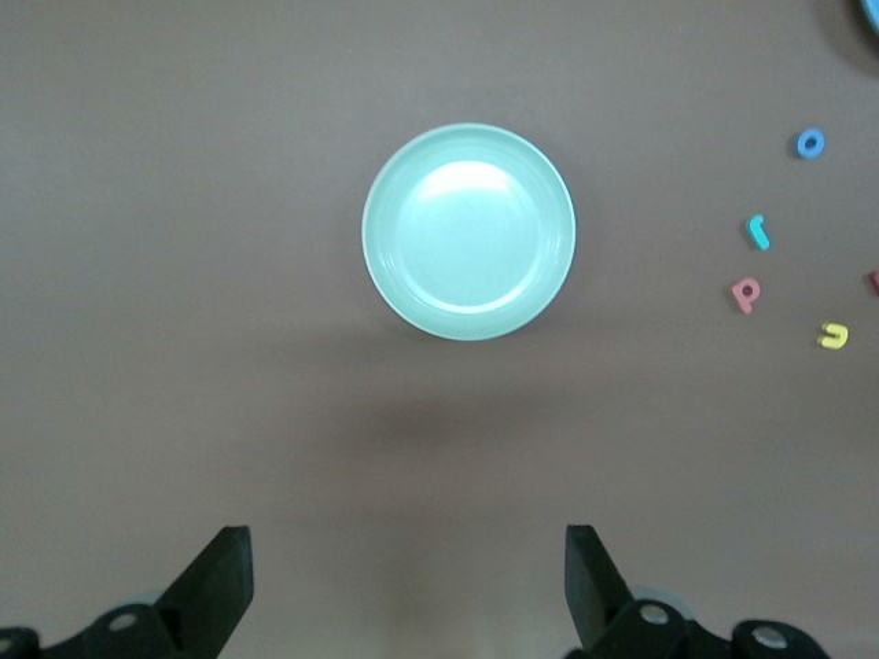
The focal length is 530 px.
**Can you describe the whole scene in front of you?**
A pale blue-green plate lies on a plain grey-brown surface, with several small colourful letter-like pieces off to the right. Part of a blue object shows in the top right corner. Two black gripper fingers reach in from the bottom edge.

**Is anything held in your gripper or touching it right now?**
No, my gripper's fingers are open and nothing is between them.

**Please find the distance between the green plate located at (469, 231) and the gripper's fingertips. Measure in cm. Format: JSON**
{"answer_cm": 38.6}

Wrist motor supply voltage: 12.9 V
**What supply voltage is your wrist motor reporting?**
My wrist motor is reporting a supply voltage of 12.9 V.

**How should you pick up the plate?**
Grip it gently by the rim.

